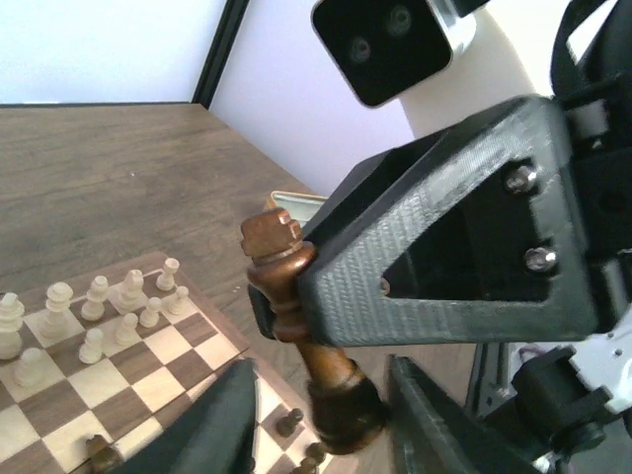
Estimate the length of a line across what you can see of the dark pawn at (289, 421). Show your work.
True size ~ 2.6 cm
Edge pixels: (278, 433), (301, 411)
Size in the image = sqrt((301 - 278)**2 + (433 - 411)**2) = 32 px
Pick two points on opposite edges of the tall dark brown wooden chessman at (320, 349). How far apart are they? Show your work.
True size ~ 5.4 cm
Edge pixels: (259, 213), (363, 446)
Size in the image = sqrt((363 - 259)**2 + (446 - 213)**2) = 255 px
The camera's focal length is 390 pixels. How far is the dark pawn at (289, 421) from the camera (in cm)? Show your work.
Depth = focal length * true size / size in the image = 390 * 2.6 / 32 = 31.7 cm
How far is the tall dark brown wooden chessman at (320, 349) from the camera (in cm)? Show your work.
Depth = focal length * true size / size in the image = 390 * 5.4 / 255 = 8.3 cm
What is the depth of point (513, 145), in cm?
9.4
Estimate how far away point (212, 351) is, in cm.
35.0
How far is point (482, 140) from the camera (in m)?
0.091
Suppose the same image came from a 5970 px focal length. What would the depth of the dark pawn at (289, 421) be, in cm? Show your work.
Depth = focal length * true size / size in the image = 5970 * 2.6 / 32 = 485.1 cm
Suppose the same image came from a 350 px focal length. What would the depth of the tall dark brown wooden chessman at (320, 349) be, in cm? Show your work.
Depth = focal length * true size / size in the image = 350 * 5.4 / 255 = 7.4 cm
